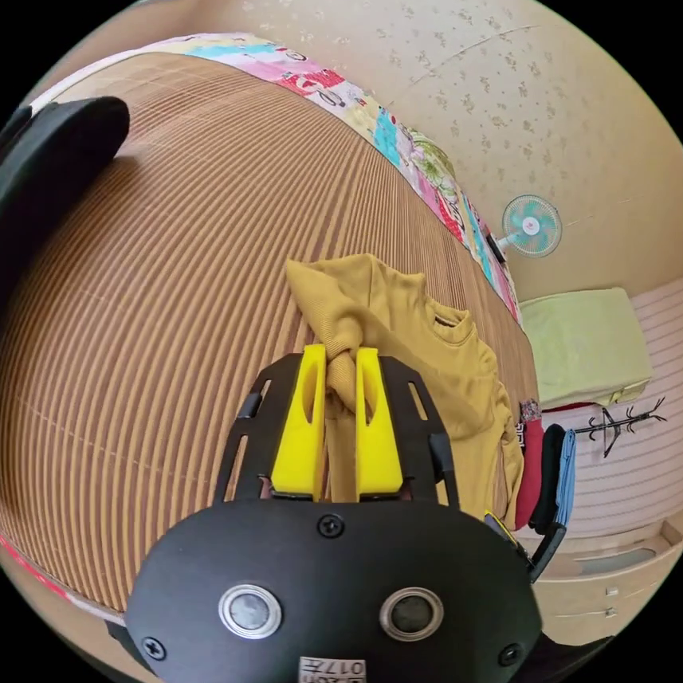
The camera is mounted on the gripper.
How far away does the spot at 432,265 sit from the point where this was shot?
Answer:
43.5 cm.
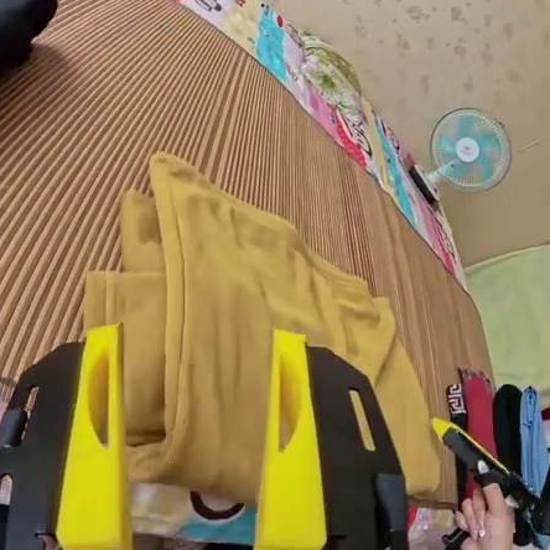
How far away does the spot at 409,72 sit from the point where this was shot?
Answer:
142.9 cm.
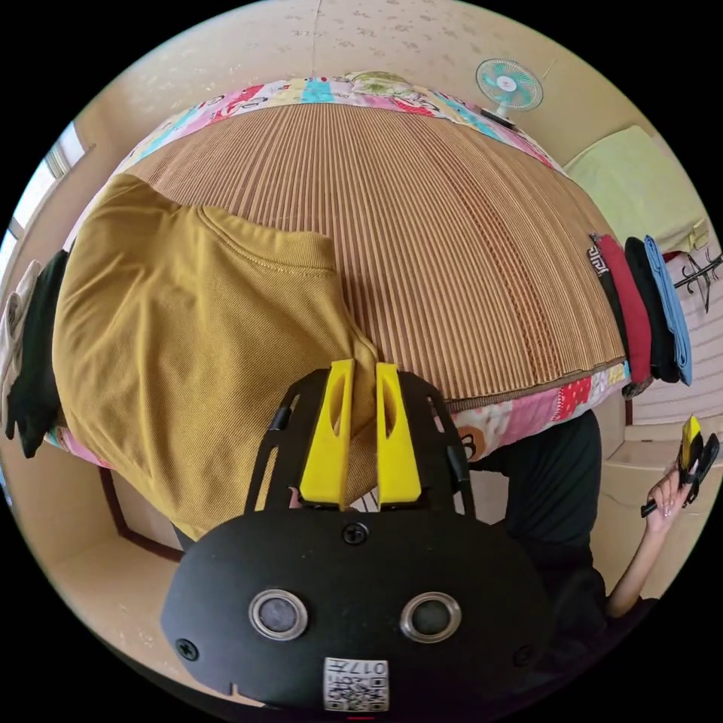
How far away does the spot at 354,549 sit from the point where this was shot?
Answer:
4.2 cm.
